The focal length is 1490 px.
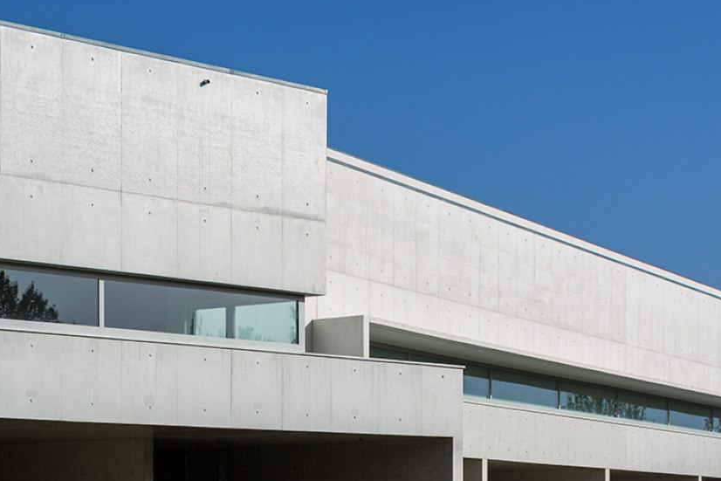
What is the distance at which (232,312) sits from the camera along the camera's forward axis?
26.8 m

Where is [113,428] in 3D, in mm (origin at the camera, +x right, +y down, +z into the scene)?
(-4265, 3233, 25783)

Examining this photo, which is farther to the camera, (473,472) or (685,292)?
(685,292)

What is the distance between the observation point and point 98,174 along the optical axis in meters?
24.9

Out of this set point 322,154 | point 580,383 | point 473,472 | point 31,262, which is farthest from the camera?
point 580,383

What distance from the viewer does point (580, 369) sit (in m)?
40.7

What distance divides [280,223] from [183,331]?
113 inches

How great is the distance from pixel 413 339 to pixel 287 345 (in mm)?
6724

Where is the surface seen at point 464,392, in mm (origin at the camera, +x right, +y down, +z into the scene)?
(2490, 3628, 35764)

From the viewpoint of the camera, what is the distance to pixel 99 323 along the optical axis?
81.4ft

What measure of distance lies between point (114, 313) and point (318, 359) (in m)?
3.98

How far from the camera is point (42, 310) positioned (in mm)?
24181

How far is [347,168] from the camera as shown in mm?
32378

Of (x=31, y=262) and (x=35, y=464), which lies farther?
(x=35, y=464)

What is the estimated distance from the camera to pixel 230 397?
84.7 feet

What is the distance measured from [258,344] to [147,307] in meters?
2.40

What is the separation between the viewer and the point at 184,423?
25238mm

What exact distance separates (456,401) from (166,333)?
618cm

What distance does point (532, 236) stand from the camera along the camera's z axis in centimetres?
3994

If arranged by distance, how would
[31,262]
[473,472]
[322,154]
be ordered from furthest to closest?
1. [473,472]
2. [322,154]
3. [31,262]

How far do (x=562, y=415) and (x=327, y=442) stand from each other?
1047 cm

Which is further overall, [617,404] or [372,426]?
[617,404]

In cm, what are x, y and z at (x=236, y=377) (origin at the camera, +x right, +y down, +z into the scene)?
(-216, 237, 2591)
